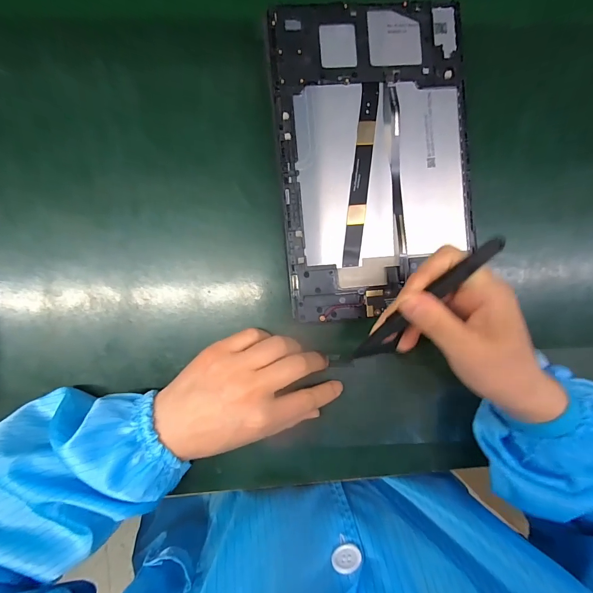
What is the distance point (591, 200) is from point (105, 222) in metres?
0.419

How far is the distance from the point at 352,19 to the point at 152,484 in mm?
379

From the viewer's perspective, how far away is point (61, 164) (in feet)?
0.939

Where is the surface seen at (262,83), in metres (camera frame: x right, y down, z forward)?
(-0.027, -0.170, 0.288)

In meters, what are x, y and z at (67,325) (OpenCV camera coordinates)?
(-0.188, 0.024, 0.288)

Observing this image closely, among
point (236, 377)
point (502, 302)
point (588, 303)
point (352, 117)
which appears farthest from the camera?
point (588, 303)

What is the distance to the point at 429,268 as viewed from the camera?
0.707ft

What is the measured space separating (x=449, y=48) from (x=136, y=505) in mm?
416

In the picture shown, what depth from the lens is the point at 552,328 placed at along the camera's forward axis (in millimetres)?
307

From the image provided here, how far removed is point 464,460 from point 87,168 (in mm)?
412

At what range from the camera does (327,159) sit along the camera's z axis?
278mm

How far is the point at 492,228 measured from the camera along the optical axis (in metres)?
0.306

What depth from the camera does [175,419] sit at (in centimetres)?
24.5

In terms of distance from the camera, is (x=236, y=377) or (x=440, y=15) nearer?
(x=236, y=377)

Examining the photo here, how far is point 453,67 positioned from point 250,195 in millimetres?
189

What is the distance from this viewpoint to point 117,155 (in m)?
0.293

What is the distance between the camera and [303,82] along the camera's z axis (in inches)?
10.91

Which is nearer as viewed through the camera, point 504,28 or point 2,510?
point 2,510

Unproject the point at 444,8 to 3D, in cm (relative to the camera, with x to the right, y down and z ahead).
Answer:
(11.8, -22.7, 28.4)

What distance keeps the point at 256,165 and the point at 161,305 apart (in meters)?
0.142

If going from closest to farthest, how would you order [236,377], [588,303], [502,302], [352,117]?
1. [502,302]
2. [236,377]
3. [352,117]
4. [588,303]

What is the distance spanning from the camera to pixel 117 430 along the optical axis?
235 millimetres

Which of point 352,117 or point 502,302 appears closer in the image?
point 502,302
